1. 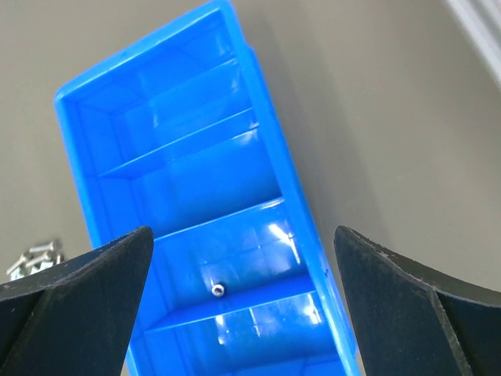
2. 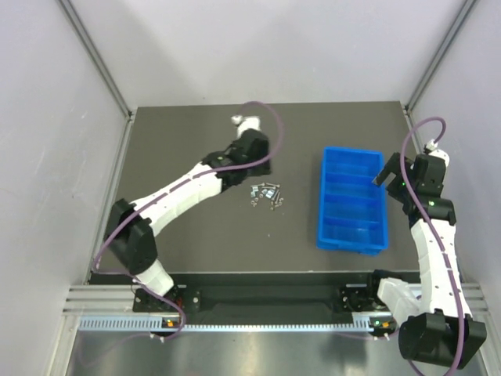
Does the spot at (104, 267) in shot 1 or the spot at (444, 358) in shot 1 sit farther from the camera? the spot at (104, 267) in shot 1
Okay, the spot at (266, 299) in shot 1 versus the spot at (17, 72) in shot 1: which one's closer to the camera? the spot at (266, 299) in shot 1
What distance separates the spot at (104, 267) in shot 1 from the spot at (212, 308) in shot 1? about 226 millimeters
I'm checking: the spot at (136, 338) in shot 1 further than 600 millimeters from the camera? no
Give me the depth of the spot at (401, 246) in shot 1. about 288 millimeters
